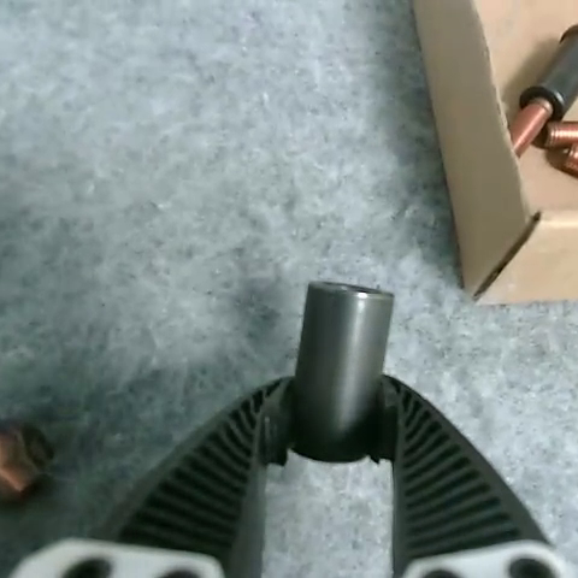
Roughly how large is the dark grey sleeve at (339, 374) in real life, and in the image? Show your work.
Actual span ≈ 3.8 cm
Edge pixels: (330, 461), (350, 284)
Span in pixels = √((350 − 330)² + (461 − 284)²) = 178 px
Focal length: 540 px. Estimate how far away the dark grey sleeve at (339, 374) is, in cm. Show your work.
Distance from the camera = focal length × actual span ÷ span in pixels = 540 × 3.8 ÷ 178 = 11.5 cm
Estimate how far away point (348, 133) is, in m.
0.19
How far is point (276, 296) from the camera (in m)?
0.16
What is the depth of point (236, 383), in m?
0.15
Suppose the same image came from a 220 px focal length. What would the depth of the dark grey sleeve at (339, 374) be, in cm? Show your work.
Distance from the camera = focal length × actual span ÷ span in pixels = 220 × 3.8 ÷ 178 = 4.7 cm
